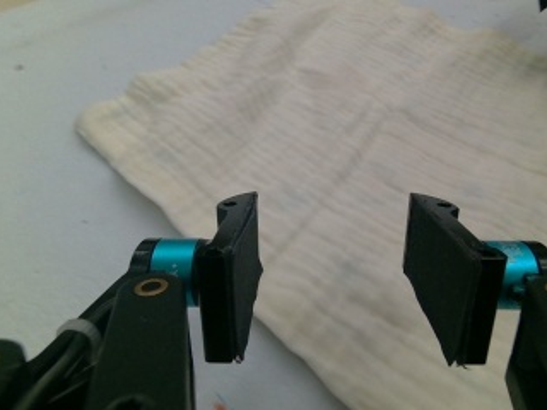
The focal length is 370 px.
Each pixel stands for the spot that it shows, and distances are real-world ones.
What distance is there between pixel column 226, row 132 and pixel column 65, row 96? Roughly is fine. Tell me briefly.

The distance is about 11 cm.

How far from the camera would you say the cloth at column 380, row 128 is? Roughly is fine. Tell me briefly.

I'd estimate 23 cm.

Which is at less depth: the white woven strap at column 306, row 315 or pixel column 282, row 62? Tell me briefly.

I can't see the white woven strap here.

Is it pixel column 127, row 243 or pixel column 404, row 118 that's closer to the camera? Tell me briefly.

Pixel column 127, row 243 is closer to the camera.

